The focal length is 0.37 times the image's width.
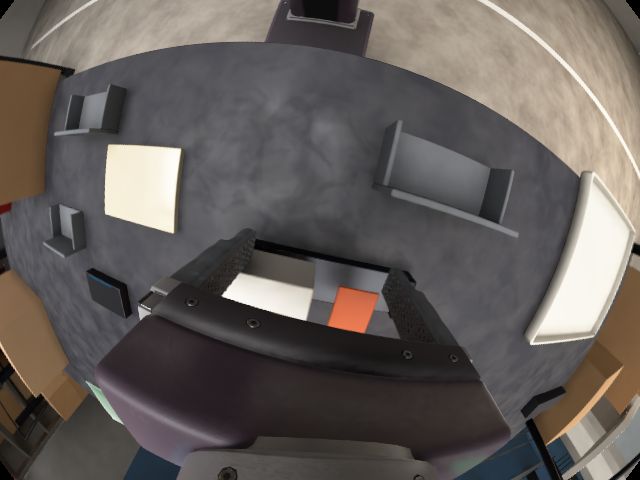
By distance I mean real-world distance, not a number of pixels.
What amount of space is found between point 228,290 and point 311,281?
6.4cm

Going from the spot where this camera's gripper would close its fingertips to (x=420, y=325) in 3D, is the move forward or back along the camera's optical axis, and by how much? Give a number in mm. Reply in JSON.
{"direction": "back", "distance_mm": 70}

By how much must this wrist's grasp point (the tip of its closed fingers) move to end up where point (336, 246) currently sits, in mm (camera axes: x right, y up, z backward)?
(16, 11, -66)

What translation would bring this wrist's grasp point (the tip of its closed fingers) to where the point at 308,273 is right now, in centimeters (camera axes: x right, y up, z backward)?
(-1.0, -0.8, 0.0)

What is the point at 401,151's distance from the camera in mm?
214

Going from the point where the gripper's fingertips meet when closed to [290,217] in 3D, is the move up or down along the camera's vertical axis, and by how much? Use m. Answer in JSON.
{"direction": "up", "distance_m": 0.042}

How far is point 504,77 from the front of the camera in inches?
32.42

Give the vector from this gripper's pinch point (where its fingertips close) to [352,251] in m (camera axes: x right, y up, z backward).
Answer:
(0.034, 0.006, -0.067)

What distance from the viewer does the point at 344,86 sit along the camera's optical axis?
20.1 centimetres

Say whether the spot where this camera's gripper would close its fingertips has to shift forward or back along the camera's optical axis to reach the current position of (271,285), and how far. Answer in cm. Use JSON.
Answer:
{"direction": "back", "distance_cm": 2.3}

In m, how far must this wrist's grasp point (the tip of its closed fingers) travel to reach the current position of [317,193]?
0.082

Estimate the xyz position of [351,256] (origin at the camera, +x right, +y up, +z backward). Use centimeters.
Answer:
(3.4, -1.8, -25.3)

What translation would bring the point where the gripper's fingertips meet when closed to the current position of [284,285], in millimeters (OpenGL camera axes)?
(-26, -14, 23)

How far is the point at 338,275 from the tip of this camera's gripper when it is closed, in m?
0.061

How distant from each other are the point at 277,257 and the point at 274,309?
0.050 m

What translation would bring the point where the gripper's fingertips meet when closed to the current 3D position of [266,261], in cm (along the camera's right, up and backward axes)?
(-4.5, 0.1, -0.3)

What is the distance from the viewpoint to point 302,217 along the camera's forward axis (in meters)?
0.242

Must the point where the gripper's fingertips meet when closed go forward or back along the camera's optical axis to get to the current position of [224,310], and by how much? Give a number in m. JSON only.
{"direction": "back", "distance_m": 0.119}

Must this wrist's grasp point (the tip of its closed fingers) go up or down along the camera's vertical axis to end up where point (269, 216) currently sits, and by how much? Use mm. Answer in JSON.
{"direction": "up", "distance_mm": 43}

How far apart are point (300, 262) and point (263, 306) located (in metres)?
0.053
